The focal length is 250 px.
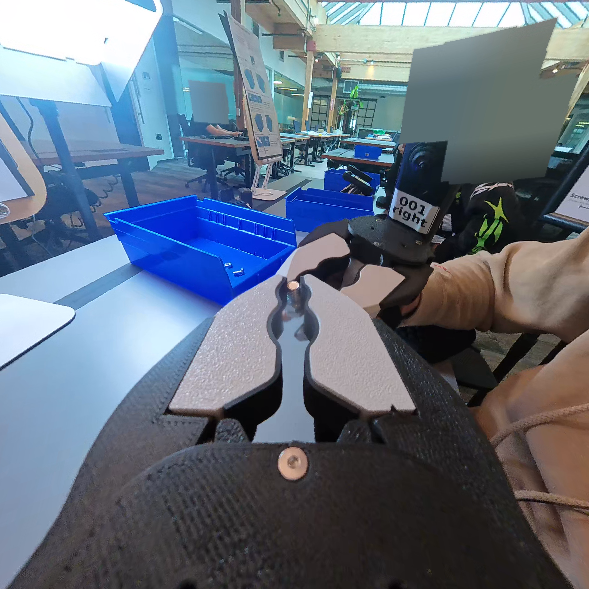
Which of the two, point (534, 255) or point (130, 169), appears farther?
point (130, 169)

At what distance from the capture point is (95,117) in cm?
369.7

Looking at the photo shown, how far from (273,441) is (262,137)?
1133 millimetres

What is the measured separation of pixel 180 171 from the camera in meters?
4.924

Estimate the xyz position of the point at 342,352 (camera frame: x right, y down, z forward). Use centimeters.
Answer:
(1.6, 1.9, 8.1)

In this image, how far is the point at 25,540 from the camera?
180 mm

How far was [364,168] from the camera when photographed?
2.679 m

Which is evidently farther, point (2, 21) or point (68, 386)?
point (2, 21)

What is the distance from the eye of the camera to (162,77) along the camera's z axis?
4.885m

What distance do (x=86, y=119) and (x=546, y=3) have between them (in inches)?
314.85

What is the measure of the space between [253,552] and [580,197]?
817 mm

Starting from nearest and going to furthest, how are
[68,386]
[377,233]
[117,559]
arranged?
[117,559]
[377,233]
[68,386]

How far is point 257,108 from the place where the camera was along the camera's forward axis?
0.994 m

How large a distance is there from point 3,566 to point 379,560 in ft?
0.947

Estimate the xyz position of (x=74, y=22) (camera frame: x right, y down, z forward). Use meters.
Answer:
(-0.374, -0.463, 0.420)

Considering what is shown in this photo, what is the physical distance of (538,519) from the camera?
20.2 centimetres

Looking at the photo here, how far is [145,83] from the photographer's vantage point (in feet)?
15.205
